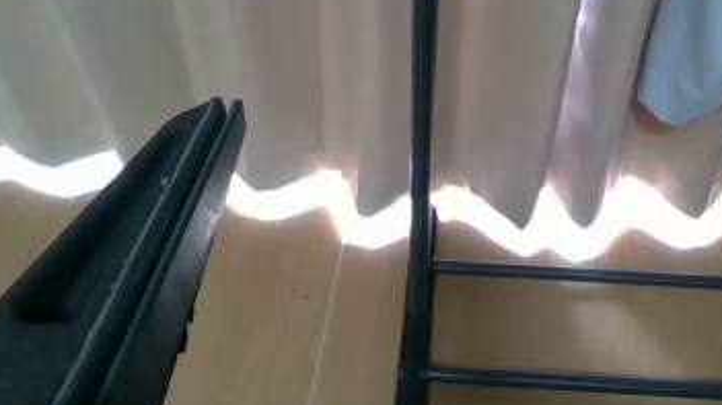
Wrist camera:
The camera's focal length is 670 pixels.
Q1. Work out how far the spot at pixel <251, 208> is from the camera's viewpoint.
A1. The distance from the camera to the spot at pixel <251, 208> is 105.2 centimeters.

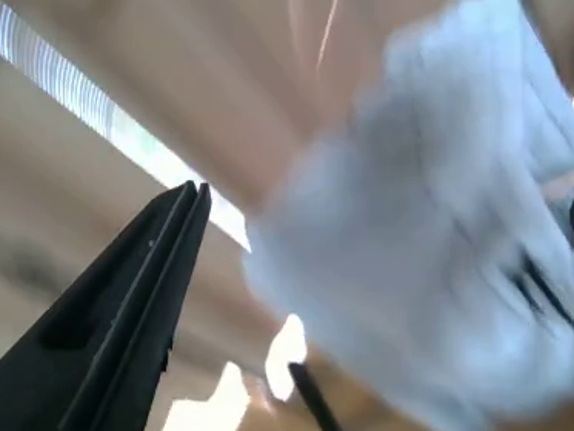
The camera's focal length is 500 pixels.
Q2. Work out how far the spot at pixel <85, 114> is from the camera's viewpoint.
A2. The distance from the camera to the spot at pixel <85, 114> is 72.6 centimeters.

